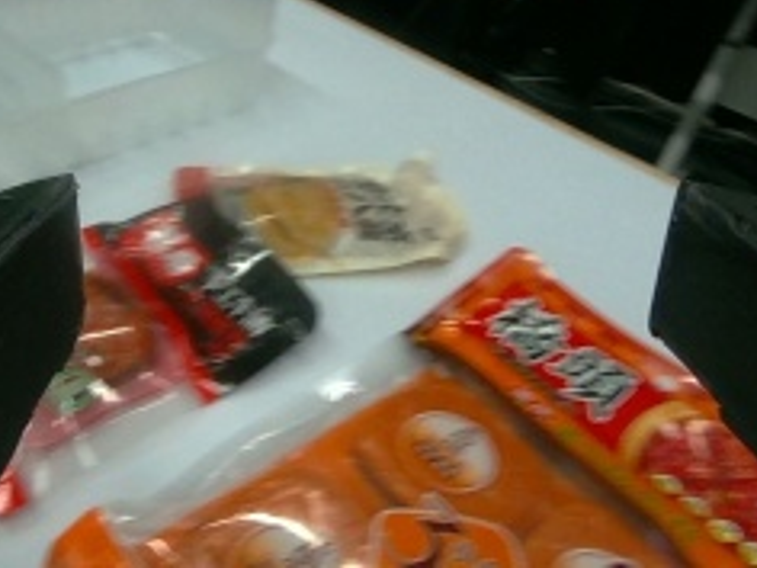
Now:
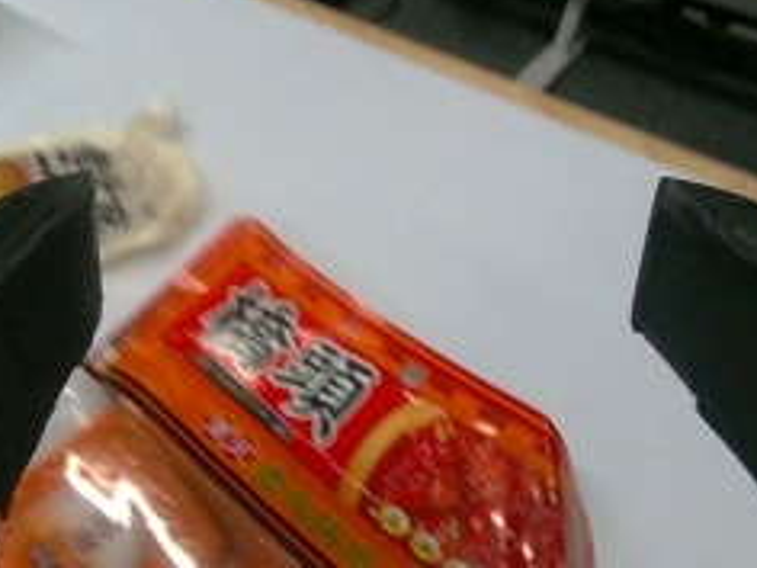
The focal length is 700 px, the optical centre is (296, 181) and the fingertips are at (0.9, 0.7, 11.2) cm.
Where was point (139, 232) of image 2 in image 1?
[425, 248]
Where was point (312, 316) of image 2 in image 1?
[578, 329]
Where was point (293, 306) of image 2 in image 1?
[563, 319]
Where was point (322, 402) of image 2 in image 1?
[592, 391]
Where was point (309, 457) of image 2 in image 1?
[590, 427]
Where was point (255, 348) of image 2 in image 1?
[534, 344]
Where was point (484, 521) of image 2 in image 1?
[741, 494]
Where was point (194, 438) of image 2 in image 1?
[506, 397]
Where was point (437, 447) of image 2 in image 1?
[692, 437]
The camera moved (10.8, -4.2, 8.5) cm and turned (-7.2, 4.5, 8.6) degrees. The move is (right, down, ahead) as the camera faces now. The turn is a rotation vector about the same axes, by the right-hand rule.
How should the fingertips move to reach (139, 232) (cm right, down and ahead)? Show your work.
Match in image 1: (425, 248)
Lens distortion: small
Without the rotation = (425, 248) rotated by (7.2, -4.5, -8.6) degrees = (371, 144)
Shift in x = 371 - 139 = 232 px
Pixels from centre = 371 - 296 = 75 px
Depth = (focal length * move right - pixels from centre * move ahead) / shift = (700 * 10.8 - 75 * 8.5) / 232 = (7560 - 637.5) / 232 = 6922.5 / 232 = 29.8 cm
Right of the camera = (x - centre x) * depth / focal length = (139 - 296) * 29.8 / 700 = -6.7 cm
Down from the camera = (y - centre y) * depth / focal length = (232 - 181) * 29.8 / 700 = 2.2 cm
Offset = (right, down, depth) - fingertips = (-6.7, 2.2, 29.8) - (0.9, 0.7, 11.2) = (-7.6, 1.5, 18.6) cm
Between the fingers? no
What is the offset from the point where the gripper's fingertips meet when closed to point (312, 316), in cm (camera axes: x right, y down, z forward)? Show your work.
Match in image 1: (578, 329)
Lens distortion: small
Without the rotation = (578, 329) rotated by (7.2, -4.5, -8.6) degrees = (524, 199)
Shift in x = 524 - 312 = 212 px
Pixels from centre = 524 - 296 = 228 px
Depth = (focal length * move right - pixels from centre * move ahead) / shift = (700 * 10.8 - 228 * 8.5) / 212 = (7560 - 1938) / 212 = 5622 / 212 = 26.5 cm
Right of the camera = (x - centre x) * depth / focal length = (312 - 296) * 26.5 / 700 = 0.6 cm
Down from the camera = (y - centre y) * depth / focal length = (316 - 181) * 26.5 / 700 = 5.1 cm
Offset = (right, down, depth) - fingertips = (0.6, 5.1, 26.5) - (0.9, 0.7, 11.2) = (-0.3, 4.4, 15.3) cm
Between the fingers? no
